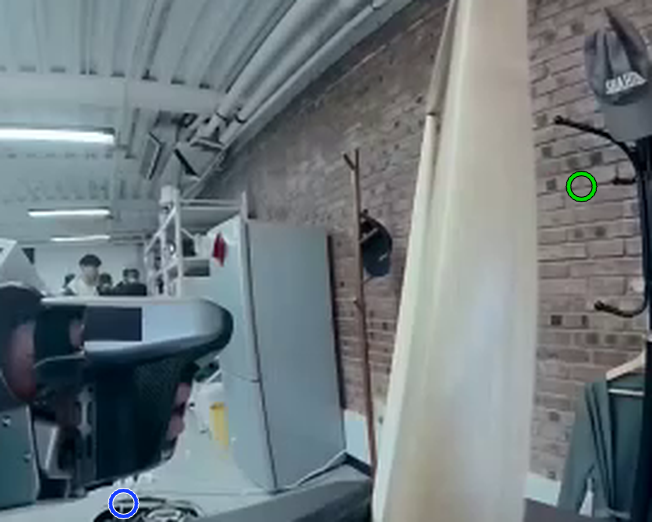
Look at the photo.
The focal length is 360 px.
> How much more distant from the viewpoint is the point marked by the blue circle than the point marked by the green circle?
~255 mm
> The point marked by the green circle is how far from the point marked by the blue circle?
~2073 mm
